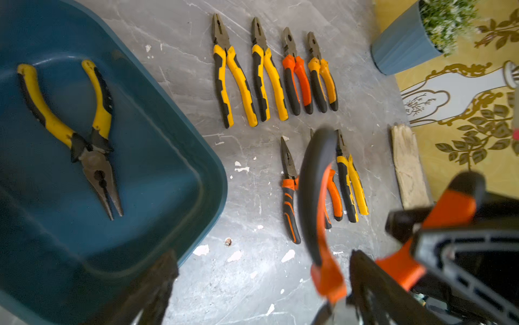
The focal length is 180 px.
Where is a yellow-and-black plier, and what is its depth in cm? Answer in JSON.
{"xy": [348, 175], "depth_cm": 37.0}
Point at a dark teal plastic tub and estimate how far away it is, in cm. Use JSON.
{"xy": [73, 256], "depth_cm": 17.3}
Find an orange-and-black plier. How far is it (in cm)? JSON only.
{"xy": [292, 61], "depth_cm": 33.8}
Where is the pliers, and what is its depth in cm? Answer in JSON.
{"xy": [90, 151], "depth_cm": 18.4}
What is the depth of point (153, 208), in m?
0.210
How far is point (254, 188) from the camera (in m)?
0.278
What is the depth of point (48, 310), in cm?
13.4
